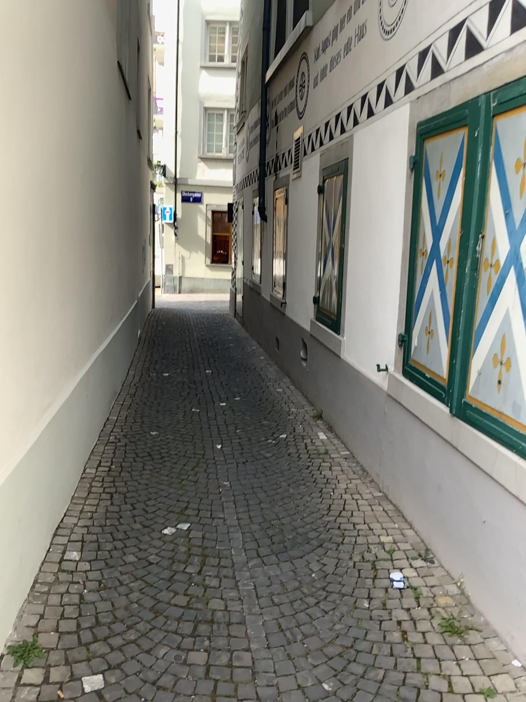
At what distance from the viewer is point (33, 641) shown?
2396mm

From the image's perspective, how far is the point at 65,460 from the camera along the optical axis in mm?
3586

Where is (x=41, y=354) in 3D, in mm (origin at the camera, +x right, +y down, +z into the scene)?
(-1106, 52, 2918)

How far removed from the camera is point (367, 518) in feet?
12.0

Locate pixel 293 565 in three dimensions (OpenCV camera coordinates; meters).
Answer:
(0.17, 1.20, 3.16)

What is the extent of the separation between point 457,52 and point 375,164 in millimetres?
1276

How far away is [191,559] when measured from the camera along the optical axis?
3.18m

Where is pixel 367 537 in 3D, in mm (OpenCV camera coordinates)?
(618, 1140, 3422)

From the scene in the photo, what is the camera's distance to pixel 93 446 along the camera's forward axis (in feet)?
15.3

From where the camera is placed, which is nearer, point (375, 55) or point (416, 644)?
point (416, 644)

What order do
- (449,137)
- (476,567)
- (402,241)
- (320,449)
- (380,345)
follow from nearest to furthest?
(476,567) → (449,137) → (402,241) → (380,345) → (320,449)

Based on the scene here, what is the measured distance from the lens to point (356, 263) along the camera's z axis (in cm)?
466

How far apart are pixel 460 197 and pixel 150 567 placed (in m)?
2.46

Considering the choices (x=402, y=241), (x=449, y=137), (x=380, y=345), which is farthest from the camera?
(x=380, y=345)

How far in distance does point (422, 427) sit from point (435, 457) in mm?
230

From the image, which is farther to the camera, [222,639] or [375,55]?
[375,55]

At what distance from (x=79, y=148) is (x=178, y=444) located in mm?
2488

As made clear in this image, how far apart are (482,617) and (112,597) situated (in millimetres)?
1707

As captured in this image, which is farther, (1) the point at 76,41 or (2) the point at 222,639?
(1) the point at 76,41

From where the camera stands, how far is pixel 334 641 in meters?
2.54

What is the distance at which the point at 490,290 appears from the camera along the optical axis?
263 centimetres

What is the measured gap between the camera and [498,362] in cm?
258

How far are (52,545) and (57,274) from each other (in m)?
1.49
